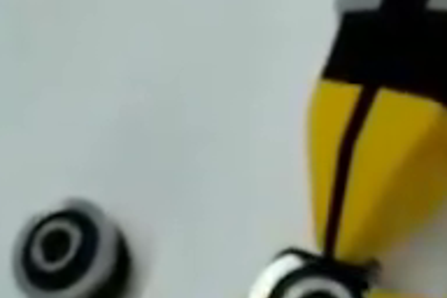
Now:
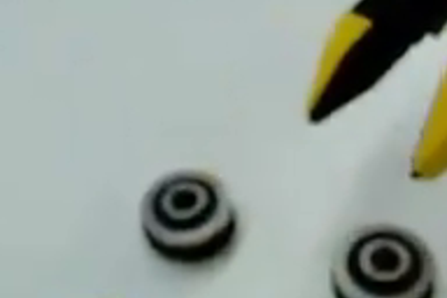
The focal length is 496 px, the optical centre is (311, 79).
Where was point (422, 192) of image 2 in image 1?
hidden
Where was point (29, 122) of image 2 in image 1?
out of view
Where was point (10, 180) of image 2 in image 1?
out of view
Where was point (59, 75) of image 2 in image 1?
out of view
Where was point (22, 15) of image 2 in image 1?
out of view
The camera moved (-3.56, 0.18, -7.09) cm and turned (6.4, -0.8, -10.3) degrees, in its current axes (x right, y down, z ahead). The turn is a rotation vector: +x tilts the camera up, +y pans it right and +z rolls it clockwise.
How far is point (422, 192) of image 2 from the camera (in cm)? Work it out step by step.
In image 1: hidden, so can't triangulate
Depth by eye ≈ 23.9 cm
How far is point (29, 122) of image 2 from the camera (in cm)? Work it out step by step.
In image 1: out of view, so can't triangulate
Depth by eye ≈ 27.7 cm
